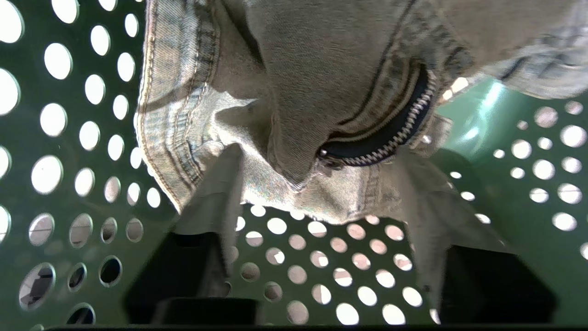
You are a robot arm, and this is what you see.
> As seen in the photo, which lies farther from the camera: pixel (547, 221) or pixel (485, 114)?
Pixel (485, 114).
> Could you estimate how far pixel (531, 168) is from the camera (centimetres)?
26.5 cm.
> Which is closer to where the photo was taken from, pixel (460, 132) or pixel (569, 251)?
Pixel (569, 251).
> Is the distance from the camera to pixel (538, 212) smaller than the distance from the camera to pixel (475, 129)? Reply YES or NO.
YES.
